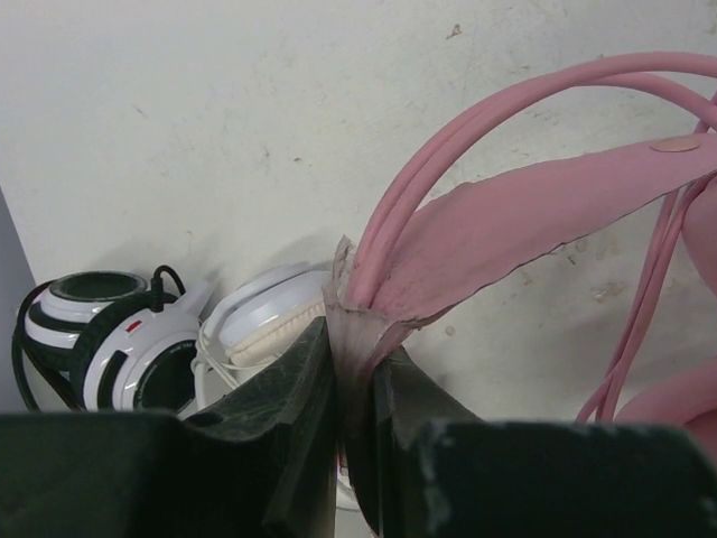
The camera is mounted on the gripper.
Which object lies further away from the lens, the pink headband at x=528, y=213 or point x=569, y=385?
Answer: point x=569, y=385
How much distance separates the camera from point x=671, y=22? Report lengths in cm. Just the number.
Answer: 27.0
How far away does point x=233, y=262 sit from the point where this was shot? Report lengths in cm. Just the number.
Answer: 39.3
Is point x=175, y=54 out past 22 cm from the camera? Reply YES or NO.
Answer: YES
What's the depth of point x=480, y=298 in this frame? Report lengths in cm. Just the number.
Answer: 31.9
